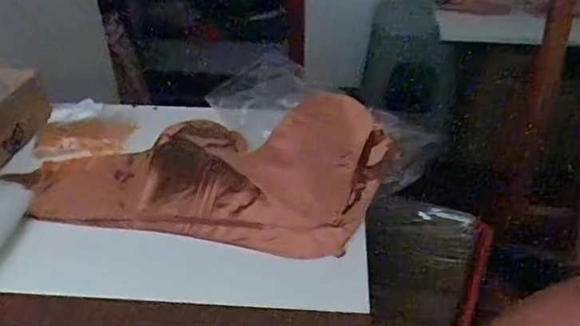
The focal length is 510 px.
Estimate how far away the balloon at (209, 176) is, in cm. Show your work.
Edges: (43, 164), (365, 215)
True size ≈ 39.1 cm
Apparent size = sqrt((365 - 43)^2 + (215 - 164)^2) = 326 px
Distance from the camera = focal length * true size / apparent size = 510 * 39.1 / 326 = 61.2 cm
